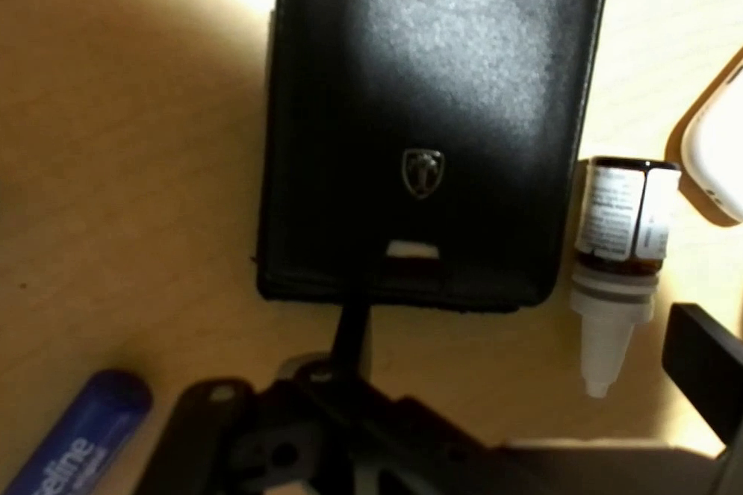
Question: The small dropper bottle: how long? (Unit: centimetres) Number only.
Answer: 8

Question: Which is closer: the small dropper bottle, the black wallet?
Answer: black wallet

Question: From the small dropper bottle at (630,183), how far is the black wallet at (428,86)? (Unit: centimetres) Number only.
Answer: 7

